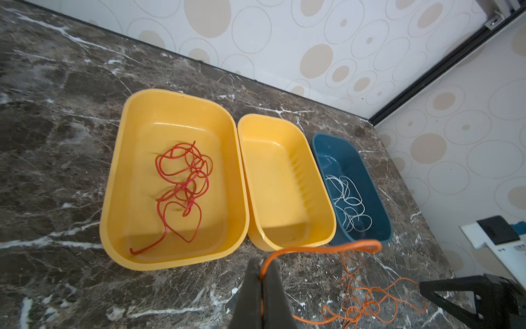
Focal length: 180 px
Which way along the image's horizontal axis does the yellow tray seen at (165, 118) need to go to meet the blue bin seen at (338, 160)? Choose left or right.
A: right
B: left
A

To be at the blue bin seen at (338, 160), must the yellow tray seen at (165, 118) go farther from the camera or closer to it?
A: closer
B: farther
B

